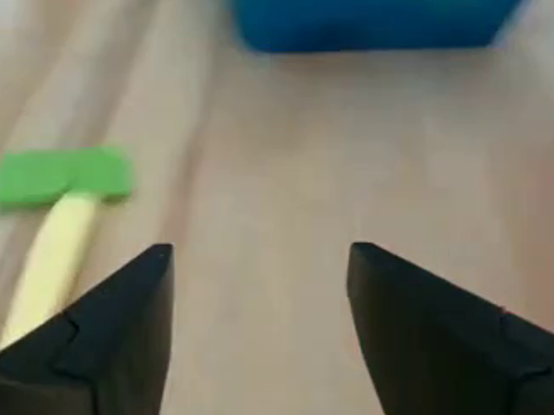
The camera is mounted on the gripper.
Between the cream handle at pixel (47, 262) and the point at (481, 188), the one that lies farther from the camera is the point at (481, 188).
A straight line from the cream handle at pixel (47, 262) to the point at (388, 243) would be 141 mm long.
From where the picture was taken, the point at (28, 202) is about 223 mm away.
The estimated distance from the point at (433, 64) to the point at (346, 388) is 214 mm.
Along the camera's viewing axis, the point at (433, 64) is 336 mm out.
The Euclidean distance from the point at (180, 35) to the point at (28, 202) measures 150 mm.
